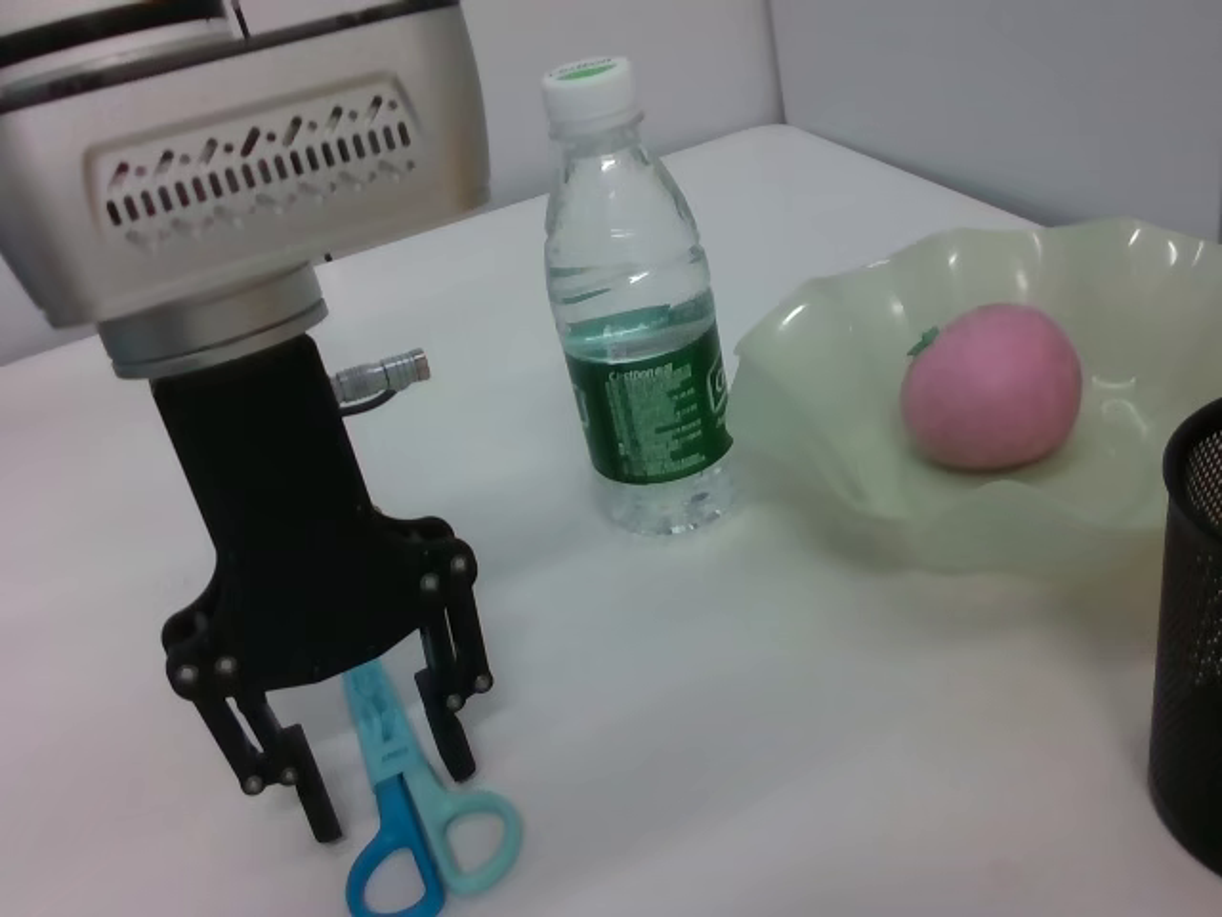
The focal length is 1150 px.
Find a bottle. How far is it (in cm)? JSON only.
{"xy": [638, 306], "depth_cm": 40.6}
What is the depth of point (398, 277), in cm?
76.3
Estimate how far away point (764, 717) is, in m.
0.368
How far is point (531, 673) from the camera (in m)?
0.405
